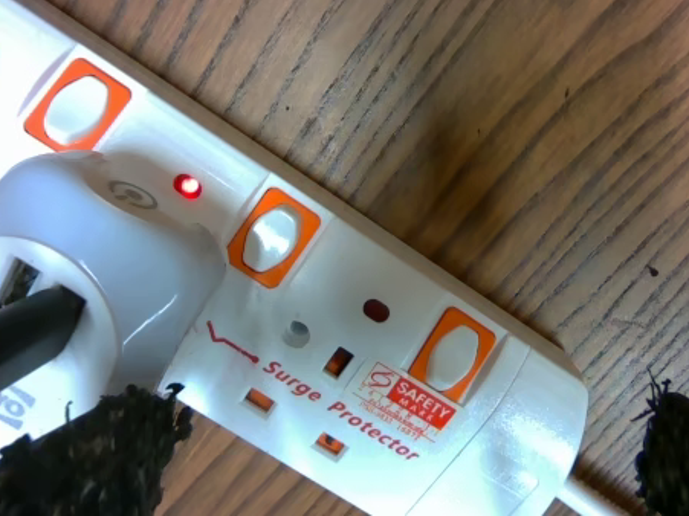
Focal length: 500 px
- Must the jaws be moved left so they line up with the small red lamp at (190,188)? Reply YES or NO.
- YES
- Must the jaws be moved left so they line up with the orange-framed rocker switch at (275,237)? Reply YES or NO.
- YES
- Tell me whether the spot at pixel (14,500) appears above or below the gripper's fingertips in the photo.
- below
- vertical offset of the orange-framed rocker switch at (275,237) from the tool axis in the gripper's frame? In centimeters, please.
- 2.1 cm up
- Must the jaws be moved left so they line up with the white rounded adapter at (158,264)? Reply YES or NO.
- YES
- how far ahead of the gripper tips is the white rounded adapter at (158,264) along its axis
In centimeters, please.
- 1.3 cm
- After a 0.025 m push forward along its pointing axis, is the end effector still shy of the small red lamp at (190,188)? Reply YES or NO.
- YES
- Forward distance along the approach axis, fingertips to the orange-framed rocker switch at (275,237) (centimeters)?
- 3.9 cm
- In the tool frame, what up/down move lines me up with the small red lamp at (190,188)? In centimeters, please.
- 3.3 cm up
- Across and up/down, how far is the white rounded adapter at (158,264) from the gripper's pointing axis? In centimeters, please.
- 4.9 cm left / 2.7 cm up
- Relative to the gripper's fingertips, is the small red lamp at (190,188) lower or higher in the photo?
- higher
